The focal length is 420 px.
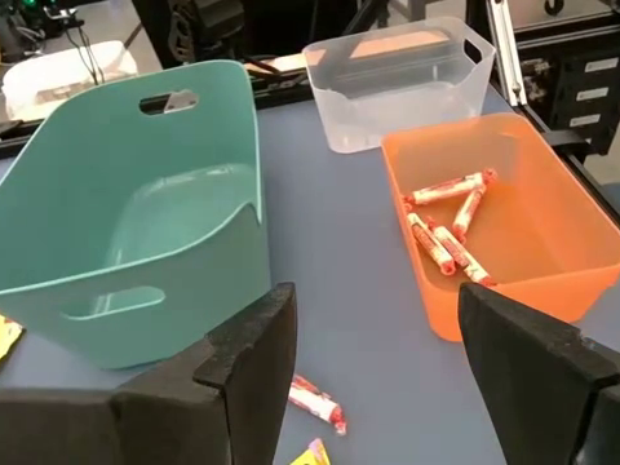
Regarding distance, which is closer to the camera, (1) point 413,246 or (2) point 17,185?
(1) point 413,246

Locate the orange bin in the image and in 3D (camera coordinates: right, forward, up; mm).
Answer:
[506, 221], at (172, 352, 10)

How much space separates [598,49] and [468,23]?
0.191 m

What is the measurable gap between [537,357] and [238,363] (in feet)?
0.164

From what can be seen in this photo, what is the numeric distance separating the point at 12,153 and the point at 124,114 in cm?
30.0

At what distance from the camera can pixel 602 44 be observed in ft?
1.783

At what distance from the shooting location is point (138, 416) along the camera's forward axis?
3.9 centimetres

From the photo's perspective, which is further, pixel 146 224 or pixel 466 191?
pixel 146 224

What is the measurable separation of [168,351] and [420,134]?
0.268 m

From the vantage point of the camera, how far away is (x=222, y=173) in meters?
0.491

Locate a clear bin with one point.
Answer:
(402,78)

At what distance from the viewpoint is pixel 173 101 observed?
44.8 centimetres

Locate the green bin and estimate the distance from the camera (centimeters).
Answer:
(118,221), 45.1 centimeters

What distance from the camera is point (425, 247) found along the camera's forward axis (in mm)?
341

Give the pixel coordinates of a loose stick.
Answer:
(315,403)

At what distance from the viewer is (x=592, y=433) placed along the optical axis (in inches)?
2.19

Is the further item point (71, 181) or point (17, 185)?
point (71, 181)

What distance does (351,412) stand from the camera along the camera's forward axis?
0.265 m

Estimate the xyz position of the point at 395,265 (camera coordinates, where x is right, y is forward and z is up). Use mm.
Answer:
(73, 348, -28)

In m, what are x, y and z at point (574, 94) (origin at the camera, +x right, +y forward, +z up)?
(0.388, 0.584, 0.202)

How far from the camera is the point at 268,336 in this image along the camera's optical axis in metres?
0.077
